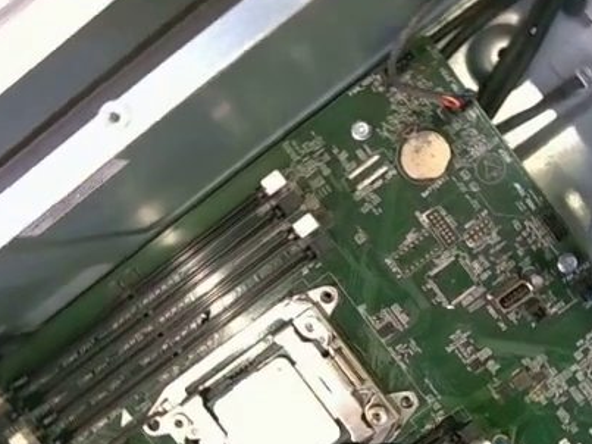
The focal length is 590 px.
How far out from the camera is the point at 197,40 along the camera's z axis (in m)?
0.094

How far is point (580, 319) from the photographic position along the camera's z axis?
23.3cm

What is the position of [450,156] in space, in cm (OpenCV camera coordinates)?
(6.1, -2.6, 22.9)

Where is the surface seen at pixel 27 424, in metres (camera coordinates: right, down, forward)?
(-0.111, 0.083, 0.243)

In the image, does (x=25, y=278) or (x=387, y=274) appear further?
(x=387, y=274)

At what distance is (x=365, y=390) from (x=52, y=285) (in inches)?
5.02

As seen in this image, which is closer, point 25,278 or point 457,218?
point 25,278

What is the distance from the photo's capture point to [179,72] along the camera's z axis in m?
0.094

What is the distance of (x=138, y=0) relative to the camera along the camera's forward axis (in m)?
0.092

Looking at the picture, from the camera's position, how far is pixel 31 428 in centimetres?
24.2

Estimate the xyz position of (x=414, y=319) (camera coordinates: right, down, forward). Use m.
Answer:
(0.050, 0.041, 0.239)

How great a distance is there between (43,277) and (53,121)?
10.9 cm

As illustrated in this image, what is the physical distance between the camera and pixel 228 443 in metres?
0.243

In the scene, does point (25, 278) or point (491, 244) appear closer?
point (25, 278)

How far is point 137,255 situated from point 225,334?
5.0cm

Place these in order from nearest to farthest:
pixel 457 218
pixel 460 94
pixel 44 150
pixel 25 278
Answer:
pixel 44 150 < pixel 25 278 < pixel 460 94 < pixel 457 218

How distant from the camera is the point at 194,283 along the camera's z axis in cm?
24.6

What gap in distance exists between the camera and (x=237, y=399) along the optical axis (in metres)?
0.239

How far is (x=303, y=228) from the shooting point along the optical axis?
0.736 feet

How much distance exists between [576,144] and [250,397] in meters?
0.175

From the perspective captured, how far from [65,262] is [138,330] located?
6.6 centimetres

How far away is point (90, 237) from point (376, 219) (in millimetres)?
112

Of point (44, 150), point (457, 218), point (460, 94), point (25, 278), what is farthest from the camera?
point (457, 218)
